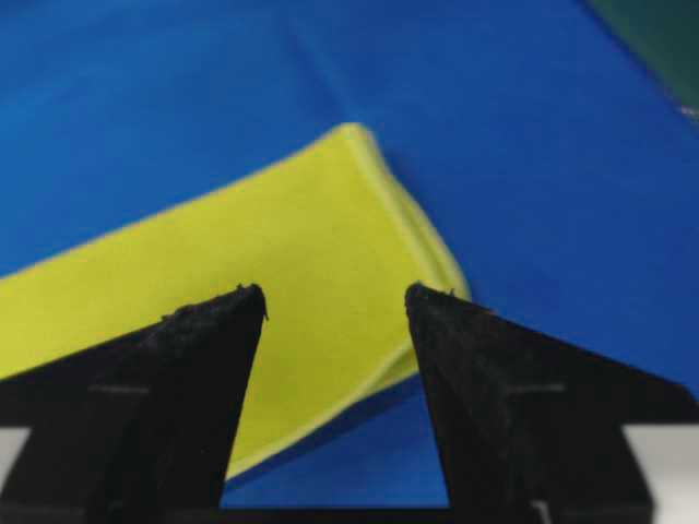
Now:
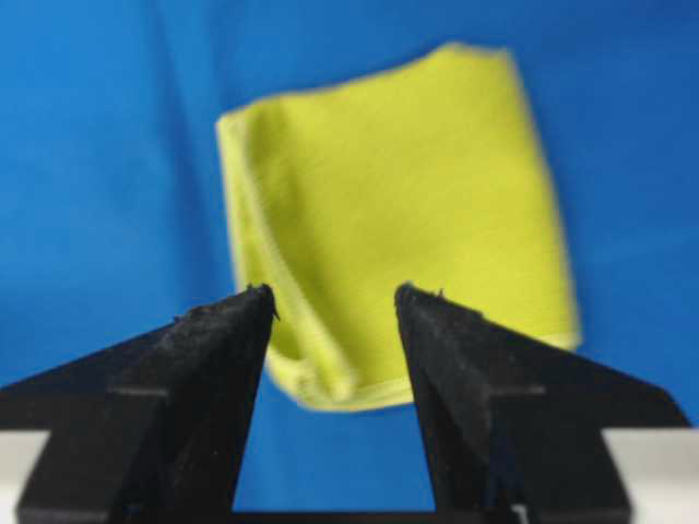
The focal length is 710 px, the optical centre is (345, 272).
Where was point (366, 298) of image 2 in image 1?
hidden
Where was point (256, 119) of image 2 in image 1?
out of view
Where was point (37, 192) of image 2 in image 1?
out of view
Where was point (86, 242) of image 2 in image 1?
out of view
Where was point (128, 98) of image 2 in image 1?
out of view
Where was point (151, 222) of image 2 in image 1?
out of view
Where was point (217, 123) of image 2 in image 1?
out of view
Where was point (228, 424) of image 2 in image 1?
on the gripper
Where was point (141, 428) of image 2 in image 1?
on the gripper
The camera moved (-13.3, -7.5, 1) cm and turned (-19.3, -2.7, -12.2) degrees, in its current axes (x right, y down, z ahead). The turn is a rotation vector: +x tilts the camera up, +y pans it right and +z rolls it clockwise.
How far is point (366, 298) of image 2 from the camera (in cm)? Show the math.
Same point in image 1: hidden, so can't triangulate
Depth by eye ≈ 32.3 cm
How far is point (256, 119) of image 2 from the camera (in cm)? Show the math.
Same point in image 1: out of view, so can't triangulate
Depth by eye ≈ 33.3 cm
